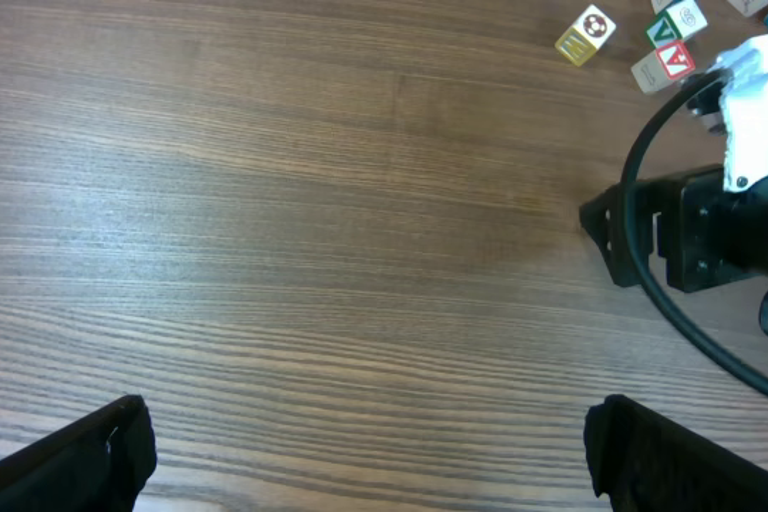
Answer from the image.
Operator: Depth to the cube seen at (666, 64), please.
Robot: 0.391m.
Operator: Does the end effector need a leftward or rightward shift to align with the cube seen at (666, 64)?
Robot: Right.
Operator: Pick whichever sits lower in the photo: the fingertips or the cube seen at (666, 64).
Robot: The fingertips.
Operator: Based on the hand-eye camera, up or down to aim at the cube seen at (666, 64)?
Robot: Up.
